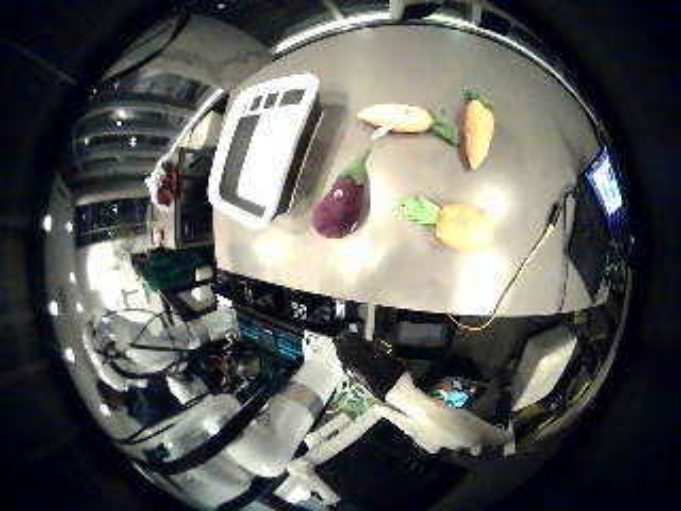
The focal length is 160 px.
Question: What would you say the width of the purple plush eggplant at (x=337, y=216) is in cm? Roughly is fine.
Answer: 7 cm.

